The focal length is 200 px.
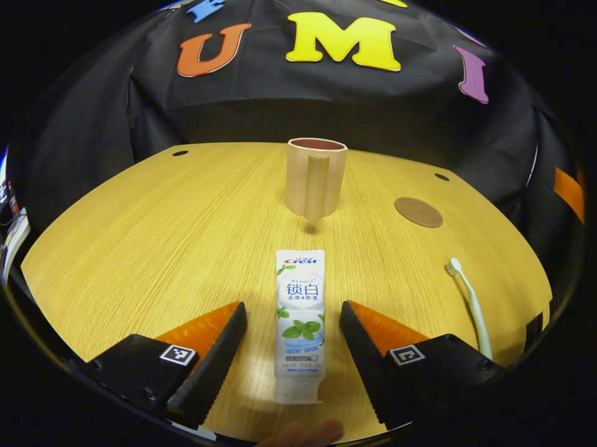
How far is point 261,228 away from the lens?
228 millimetres

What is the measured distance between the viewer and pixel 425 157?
0.53 m

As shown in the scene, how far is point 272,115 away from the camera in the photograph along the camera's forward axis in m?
0.51

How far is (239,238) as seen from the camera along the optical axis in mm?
211

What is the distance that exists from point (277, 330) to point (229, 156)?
1.533 feet

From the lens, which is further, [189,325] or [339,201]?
[339,201]

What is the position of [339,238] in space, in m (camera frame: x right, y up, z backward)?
(0.046, -0.019, -0.220)

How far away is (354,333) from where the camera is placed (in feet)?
0.35

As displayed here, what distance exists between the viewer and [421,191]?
346 mm

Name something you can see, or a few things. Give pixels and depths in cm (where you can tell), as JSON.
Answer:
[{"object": "white toothpaste tube", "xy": [300, 323]}, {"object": "white toothbrush", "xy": [479, 320]}, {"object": "wooden desk", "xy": [161, 242], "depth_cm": 19.4}, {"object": "beige cup", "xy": [315, 177], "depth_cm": 18.7}, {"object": "round brown coaster", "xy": [418, 212], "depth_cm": 27.7}]

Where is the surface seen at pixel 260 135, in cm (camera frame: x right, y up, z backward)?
(-12.0, 31.7, -56.6)

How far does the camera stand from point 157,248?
7.25 inches

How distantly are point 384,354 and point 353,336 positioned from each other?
0.117ft

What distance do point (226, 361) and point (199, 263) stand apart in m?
0.12

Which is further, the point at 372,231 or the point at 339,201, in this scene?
the point at 339,201

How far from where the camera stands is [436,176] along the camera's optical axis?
0.45m

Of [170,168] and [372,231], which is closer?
[372,231]

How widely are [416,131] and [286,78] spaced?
429 millimetres
